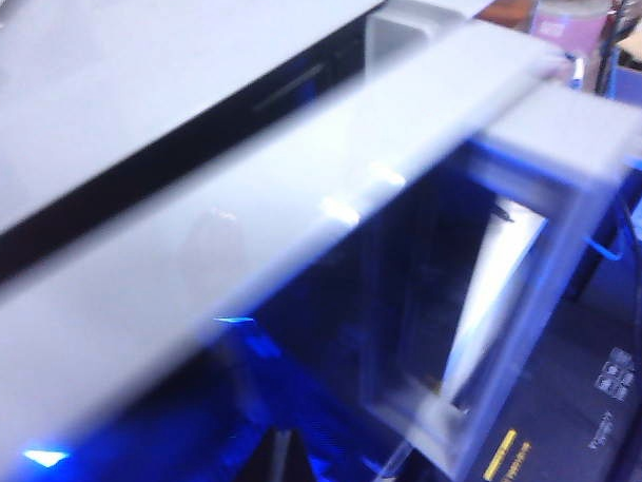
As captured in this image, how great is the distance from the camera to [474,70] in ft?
0.441

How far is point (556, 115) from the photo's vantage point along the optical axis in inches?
4.91

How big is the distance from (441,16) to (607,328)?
24.11 inches

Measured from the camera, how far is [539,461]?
53.2cm

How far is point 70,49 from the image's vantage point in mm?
147

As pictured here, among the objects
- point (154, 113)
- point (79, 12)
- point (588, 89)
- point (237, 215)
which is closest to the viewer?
point (237, 215)

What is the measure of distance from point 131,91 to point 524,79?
0.107 m

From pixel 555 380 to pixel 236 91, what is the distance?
59.8 cm

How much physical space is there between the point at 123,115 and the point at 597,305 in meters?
0.692

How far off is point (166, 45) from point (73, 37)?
3.1 cm

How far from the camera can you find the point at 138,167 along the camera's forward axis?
0.116 meters

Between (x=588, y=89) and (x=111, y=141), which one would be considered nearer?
(x=111, y=141)

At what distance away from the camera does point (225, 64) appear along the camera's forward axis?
0.455 ft

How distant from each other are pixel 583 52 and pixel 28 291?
675mm

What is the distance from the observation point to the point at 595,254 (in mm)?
612

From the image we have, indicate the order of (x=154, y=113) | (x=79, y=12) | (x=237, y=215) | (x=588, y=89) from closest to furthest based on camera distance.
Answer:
(x=237, y=215) < (x=154, y=113) < (x=79, y=12) < (x=588, y=89)

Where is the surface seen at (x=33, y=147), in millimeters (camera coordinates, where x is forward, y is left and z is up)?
(114, 67, 22)

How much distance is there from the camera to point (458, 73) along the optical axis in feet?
0.438

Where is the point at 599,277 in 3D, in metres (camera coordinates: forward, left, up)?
(0.626, -0.366, -0.049)

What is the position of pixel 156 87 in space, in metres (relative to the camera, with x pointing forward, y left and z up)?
(0.131, 0.044, 0.042)

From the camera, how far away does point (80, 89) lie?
13.1 centimetres

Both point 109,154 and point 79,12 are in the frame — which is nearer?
point 109,154

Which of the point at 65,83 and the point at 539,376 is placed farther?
the point at 539,376
